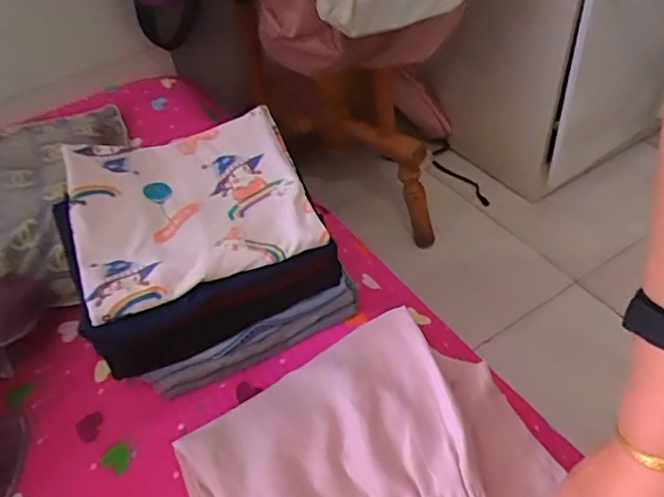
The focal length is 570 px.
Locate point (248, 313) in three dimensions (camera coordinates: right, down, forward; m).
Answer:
(-0.088, 0.069, 0.600)

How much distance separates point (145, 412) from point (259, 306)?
0.173 meters

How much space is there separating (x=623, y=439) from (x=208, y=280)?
0.365 meters

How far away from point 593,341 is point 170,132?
3.064ft

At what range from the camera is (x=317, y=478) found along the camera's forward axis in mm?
504

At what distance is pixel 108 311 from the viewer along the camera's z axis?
20.53 inches

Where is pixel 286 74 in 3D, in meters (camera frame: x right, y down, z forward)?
(-0.098, -0.369, 1.210)

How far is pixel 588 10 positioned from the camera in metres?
1.046

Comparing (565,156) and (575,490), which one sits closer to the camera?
(575,490)

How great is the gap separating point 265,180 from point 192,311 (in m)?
0.163

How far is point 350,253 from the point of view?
0.782m

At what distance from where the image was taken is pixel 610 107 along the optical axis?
1301 millimetres

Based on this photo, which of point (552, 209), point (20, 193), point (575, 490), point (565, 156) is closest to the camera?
point (575, 490)

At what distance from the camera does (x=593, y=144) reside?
1.329m

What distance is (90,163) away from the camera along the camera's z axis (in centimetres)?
59.5

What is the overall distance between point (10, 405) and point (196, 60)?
0.722 m

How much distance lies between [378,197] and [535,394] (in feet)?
2.141

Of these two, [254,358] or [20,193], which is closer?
[254,358]

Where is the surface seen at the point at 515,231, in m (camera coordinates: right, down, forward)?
(0.430, -0.040, 1.336)

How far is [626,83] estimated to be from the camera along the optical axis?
1296 millimetres

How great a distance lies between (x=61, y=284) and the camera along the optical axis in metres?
0.716

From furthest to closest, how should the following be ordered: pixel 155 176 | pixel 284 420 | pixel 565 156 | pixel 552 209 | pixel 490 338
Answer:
pixel 552 209 → pixel 565 156 → pixel 490 338 → pixel 155 176 → pixel 284 420

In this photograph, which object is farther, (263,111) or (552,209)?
(552,209)
